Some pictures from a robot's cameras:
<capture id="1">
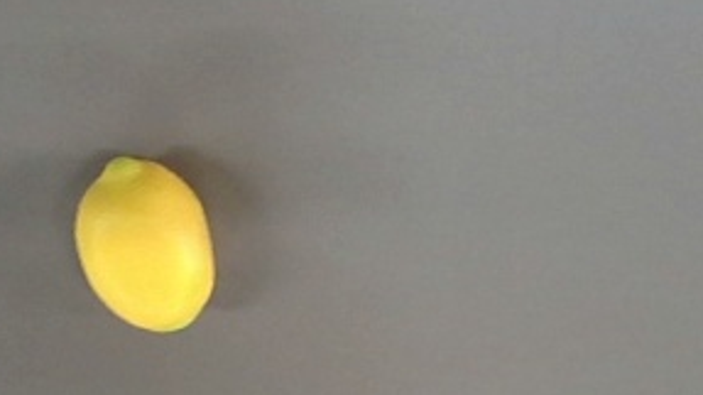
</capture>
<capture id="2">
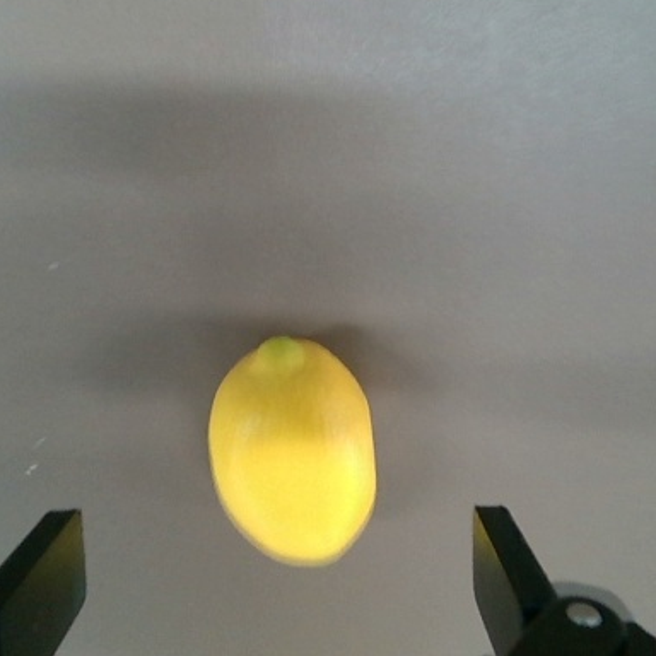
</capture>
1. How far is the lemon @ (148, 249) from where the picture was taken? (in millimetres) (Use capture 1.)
445 millimetres
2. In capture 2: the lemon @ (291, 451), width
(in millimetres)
61 millimetres
